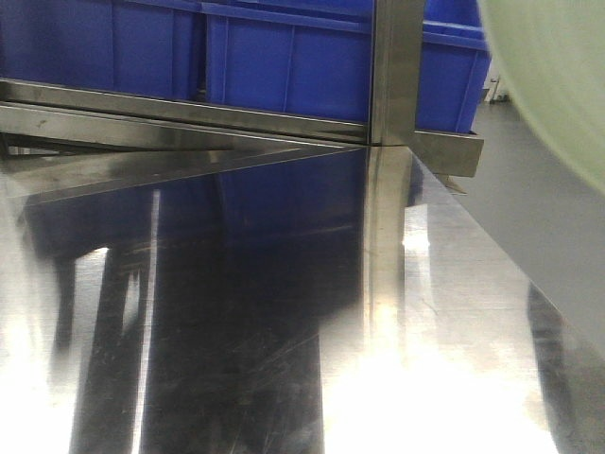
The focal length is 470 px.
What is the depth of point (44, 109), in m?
0.699
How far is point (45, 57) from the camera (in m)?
0.808
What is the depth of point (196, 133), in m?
0.711
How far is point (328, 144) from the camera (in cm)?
75.5
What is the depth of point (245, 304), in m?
0.332
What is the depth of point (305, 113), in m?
0.768
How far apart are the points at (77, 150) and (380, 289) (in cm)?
63.5
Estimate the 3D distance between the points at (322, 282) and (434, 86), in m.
0.533
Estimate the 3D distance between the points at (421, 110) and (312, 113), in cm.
18.2
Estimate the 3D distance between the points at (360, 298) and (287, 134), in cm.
46.5
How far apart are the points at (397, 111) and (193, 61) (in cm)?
38.8
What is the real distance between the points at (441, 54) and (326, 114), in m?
0.207
